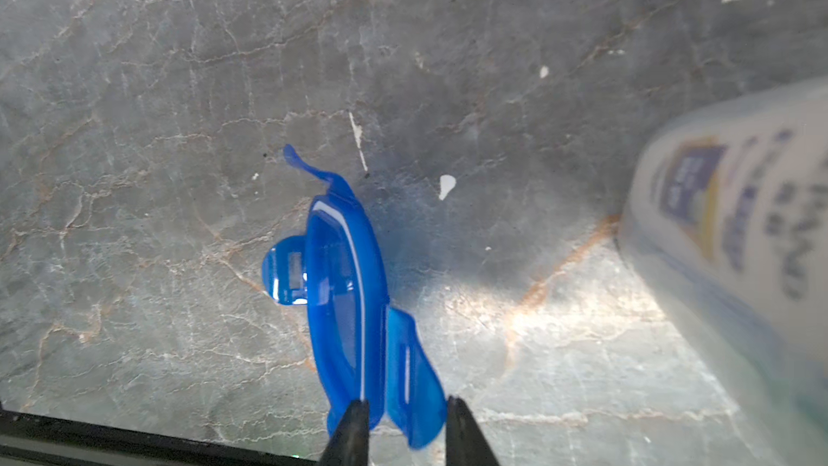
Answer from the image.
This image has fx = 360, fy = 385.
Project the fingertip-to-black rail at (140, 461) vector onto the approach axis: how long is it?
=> 7.8 cm
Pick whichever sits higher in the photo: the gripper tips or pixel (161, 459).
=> The gripper tips
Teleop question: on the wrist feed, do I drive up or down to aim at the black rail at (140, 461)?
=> Down
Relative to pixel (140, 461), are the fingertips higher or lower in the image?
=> Higher
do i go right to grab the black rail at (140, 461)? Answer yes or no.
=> No
